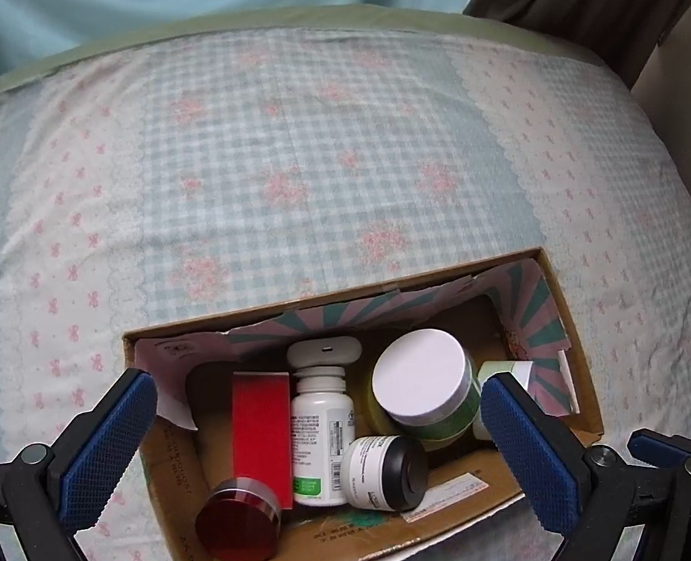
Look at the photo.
Query: depth of point (95,474)
Report lengths in centimeters. Digits only.
Result: 7.1
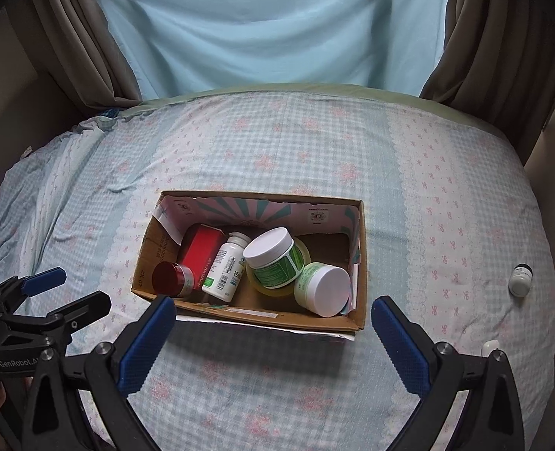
Query: depth of point (125,362)
Report lengths in centimeters. Digits only.
Result: 5.8
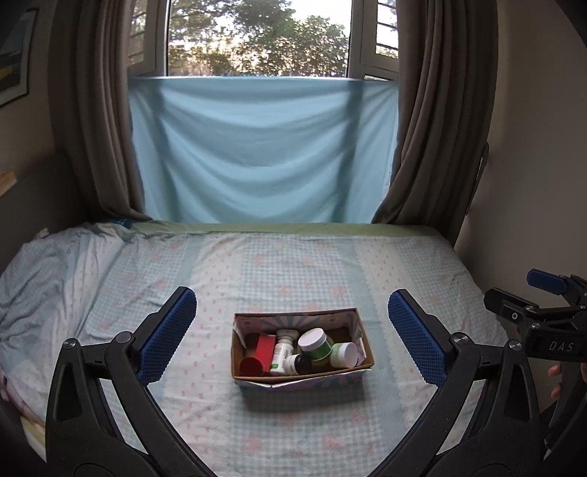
Query: depth of point (191,188)
Report lengths in centimeters. Digits only.
Result: 107.0
